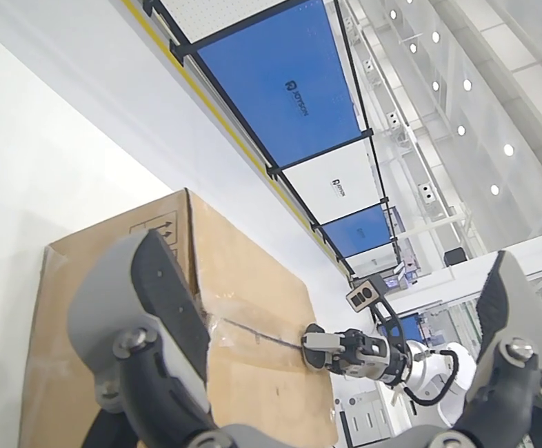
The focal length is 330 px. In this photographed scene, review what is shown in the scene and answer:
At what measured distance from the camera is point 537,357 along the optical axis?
68 mm

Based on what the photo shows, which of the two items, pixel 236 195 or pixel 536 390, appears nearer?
pixel 536 390

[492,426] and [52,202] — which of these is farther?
[52,202]

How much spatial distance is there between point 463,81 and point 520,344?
25.095 feet

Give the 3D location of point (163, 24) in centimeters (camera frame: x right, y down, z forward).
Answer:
(-69.4, -128.6, 227.7)

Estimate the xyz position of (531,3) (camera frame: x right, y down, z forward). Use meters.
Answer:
(4.010, -3.517, 4.447)

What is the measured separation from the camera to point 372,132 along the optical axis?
3.12m

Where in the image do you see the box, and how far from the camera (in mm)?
[257, 301], 371 mm

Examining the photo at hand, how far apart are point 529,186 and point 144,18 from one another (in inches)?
247.10

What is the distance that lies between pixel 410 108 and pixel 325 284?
4.98 m

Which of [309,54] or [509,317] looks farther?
[309,54]

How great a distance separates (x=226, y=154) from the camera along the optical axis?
2591 mm

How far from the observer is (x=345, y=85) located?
2.67 m

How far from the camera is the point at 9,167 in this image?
356 mm

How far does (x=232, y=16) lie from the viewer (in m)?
2.19

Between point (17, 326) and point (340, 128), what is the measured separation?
9.961 ft

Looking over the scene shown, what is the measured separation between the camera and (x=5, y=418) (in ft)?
0.89

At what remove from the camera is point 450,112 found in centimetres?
652.3
